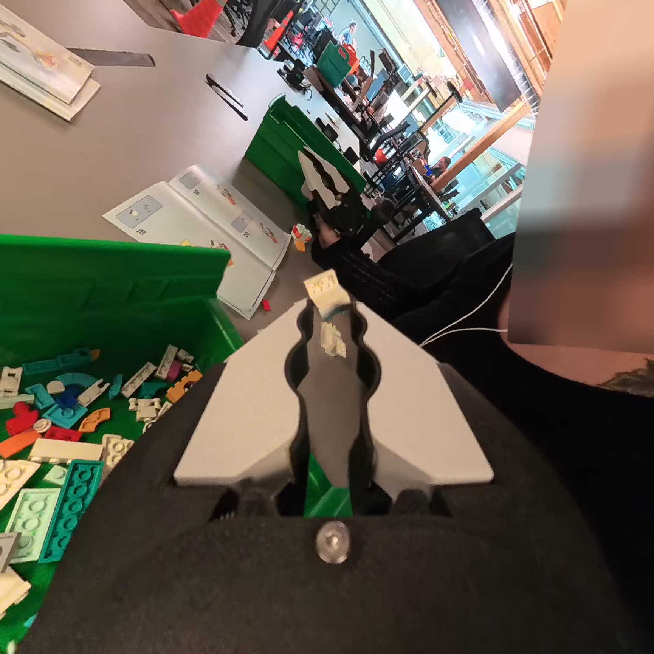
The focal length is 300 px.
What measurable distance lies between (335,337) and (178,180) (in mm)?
291

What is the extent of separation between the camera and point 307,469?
0.789 ft

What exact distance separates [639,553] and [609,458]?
6.2 cm

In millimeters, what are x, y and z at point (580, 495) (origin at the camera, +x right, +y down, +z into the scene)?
(206, 137, 236)

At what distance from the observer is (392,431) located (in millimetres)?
72

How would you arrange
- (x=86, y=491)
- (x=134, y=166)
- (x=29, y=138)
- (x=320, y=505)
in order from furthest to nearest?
1. (x=134, y=166)
2. (x=29, y=138)
3. (x=320, y=505)
4. (x=86, y=491)

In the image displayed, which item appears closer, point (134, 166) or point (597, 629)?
point (597, 629)

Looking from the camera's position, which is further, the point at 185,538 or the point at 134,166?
the point at 134,166

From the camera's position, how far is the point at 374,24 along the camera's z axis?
4.93m

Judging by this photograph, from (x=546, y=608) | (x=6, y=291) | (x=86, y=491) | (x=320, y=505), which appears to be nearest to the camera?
(x=546, y=608)

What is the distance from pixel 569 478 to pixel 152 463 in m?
0.32

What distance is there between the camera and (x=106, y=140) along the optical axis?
369 millimetres

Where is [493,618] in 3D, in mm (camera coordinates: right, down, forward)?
(23, 41, 40)

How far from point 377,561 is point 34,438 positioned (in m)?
0.22

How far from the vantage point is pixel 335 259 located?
0.59 m

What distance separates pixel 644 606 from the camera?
18.2 centimetres

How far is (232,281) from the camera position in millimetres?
372

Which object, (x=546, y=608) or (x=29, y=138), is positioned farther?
(x=29, y=138)

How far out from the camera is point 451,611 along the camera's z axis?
4.1 centimetres

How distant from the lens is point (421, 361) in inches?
3.74

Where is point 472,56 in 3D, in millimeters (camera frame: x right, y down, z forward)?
(2356, -4332, 4942)

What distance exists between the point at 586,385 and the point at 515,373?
0.220 feet

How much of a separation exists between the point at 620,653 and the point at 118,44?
780mm
